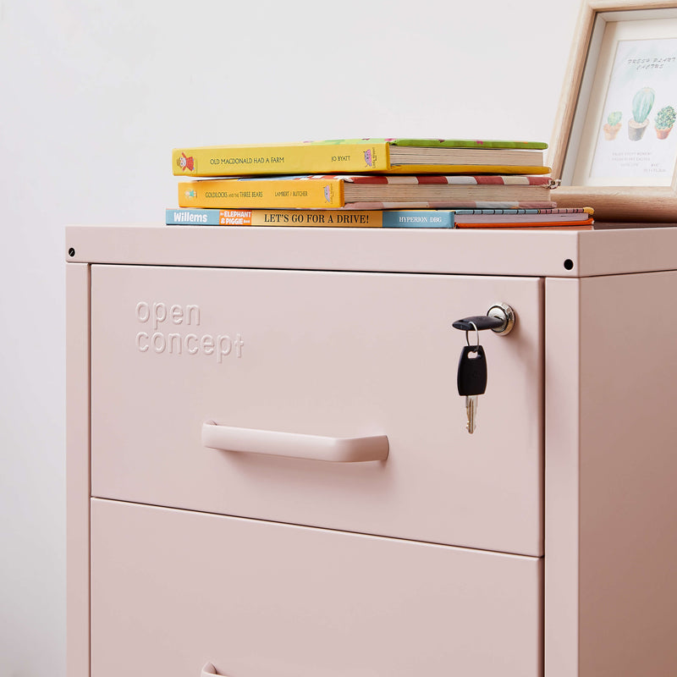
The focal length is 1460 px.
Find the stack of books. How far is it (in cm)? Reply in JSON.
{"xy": [372, 186], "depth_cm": 107.7}
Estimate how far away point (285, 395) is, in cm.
108.9
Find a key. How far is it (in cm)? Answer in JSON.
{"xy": [471, 380], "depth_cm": 98.5}
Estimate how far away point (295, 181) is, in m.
1.093
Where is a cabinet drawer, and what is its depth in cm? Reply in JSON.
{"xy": [321, 394], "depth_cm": 107.4}
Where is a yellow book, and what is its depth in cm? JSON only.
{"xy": [364, 192], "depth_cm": 107.5}
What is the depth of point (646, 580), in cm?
108.8
